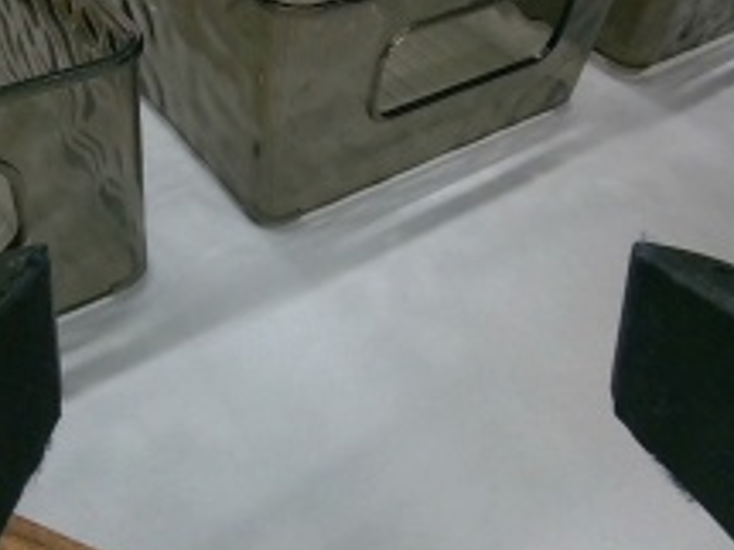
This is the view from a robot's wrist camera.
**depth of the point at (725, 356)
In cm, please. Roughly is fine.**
8

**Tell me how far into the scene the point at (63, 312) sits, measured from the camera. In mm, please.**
193

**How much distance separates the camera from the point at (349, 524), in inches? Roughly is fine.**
7

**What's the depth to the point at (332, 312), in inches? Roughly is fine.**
8

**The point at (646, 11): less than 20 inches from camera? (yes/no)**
yes

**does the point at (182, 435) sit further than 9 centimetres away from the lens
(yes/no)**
yes

